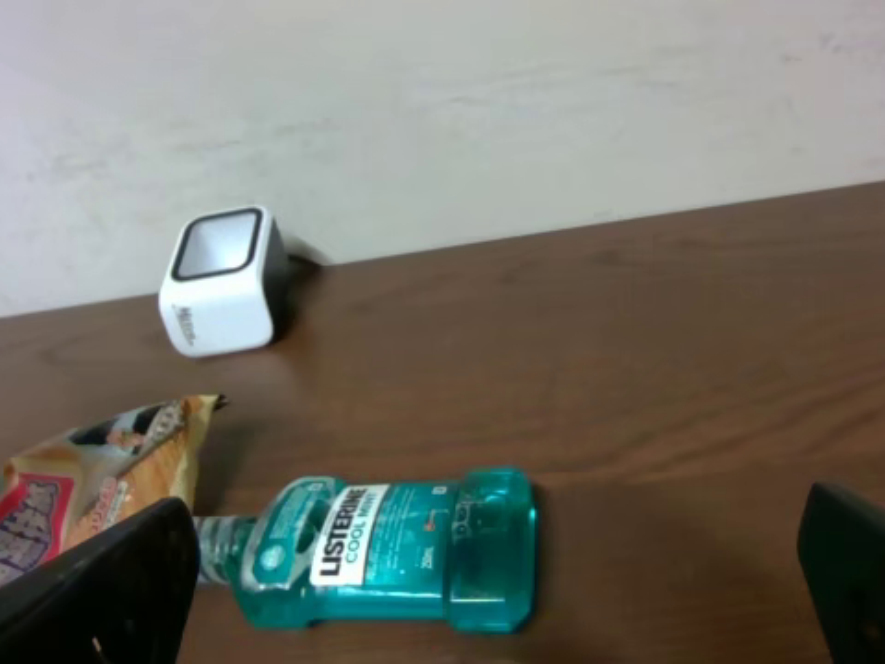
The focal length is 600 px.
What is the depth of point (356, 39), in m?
0.510
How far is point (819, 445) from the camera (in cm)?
31.1
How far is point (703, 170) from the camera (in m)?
0.565
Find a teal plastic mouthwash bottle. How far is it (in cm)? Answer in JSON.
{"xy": [373, 552], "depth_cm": 25.3}
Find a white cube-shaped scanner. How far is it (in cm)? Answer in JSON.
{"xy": [225, 283], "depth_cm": 47.1}
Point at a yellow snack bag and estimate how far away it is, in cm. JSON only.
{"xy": [98, 471], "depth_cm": 30.0}
